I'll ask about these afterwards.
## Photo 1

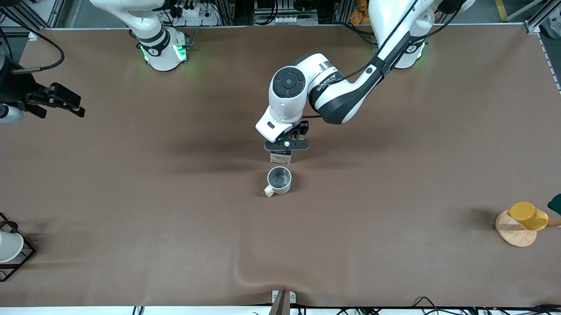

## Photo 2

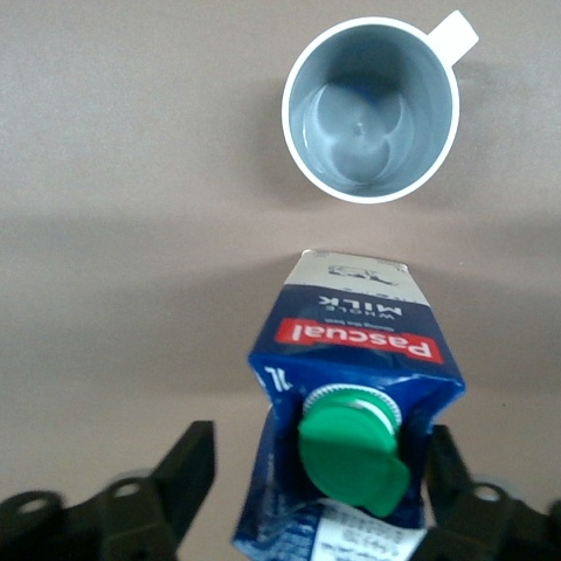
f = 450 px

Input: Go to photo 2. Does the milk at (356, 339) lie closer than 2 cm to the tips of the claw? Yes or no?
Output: no
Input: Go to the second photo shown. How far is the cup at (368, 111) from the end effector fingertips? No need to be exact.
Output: Straight-line range from the fingertips to the cup at (368, 111): 22 cm.
